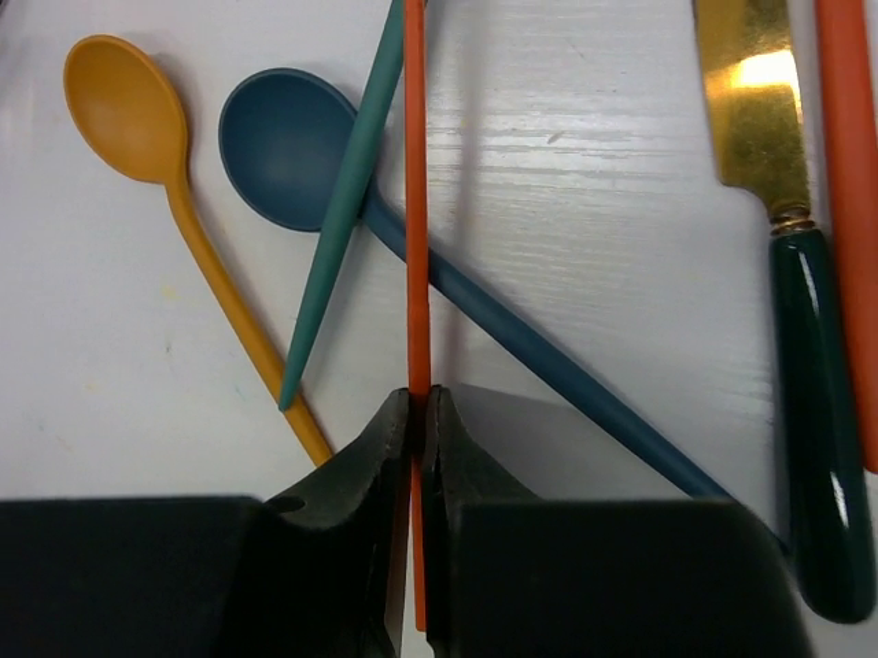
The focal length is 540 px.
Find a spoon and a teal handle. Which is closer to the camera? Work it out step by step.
Spoon: at (126, 108), depth: about 17.0 cm
Teal handle: at (830, 542), depth: about 10.8 cm
Comparison: 10.8 < 17.0
Closer to the camera: teal handle
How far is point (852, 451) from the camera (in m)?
0.105
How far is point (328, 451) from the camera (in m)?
0.171
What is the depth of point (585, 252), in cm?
12.7
